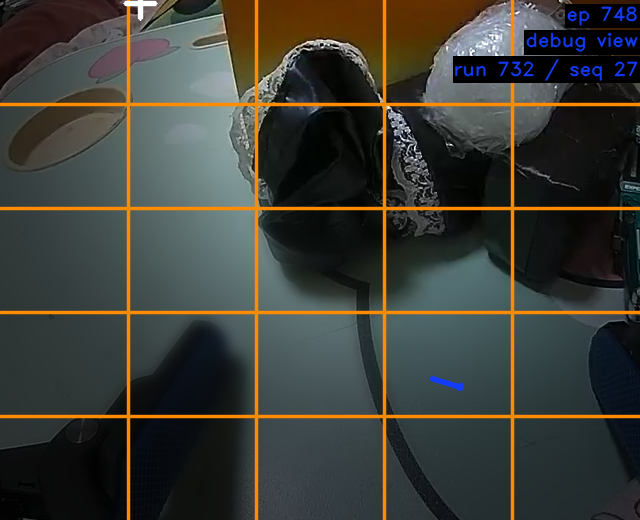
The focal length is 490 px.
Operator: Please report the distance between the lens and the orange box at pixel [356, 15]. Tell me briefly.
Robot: Looks like 5.3 inches.
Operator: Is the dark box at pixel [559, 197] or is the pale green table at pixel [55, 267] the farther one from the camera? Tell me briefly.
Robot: My answer is the pale green table.
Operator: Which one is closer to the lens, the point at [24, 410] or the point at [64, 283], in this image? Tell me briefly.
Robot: The point at [24, 410], by the look of it.
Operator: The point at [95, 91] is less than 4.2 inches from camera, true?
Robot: no
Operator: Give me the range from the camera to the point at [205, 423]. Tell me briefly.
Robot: It's 4.5 inches away.
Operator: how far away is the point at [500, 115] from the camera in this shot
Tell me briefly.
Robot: About 4.0 inches from the camera.
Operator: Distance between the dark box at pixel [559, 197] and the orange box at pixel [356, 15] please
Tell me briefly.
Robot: It comes to 3.3 inches.
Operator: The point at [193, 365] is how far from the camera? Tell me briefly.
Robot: Roughly 4.0 inches from the viewpoint.
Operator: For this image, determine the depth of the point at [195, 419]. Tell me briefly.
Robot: It's roughly 4.0 inches from the lens.
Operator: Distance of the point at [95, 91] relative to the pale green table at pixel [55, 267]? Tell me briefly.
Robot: I get 5.4 inches.
